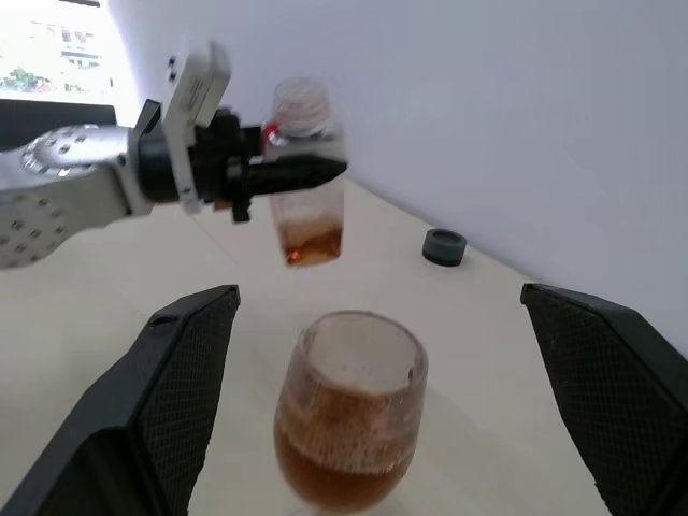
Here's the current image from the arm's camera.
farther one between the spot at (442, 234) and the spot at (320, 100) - The spot at (442, 234)
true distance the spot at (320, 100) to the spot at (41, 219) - 0.198 metres
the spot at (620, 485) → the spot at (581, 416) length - 0.013 metres
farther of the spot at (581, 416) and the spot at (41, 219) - The spot at (41, 219)
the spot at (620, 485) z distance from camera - 0.069 metres
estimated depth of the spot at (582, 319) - 0.079 metres
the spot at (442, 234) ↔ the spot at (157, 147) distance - 0.476 metres
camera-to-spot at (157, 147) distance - 0.274 metres
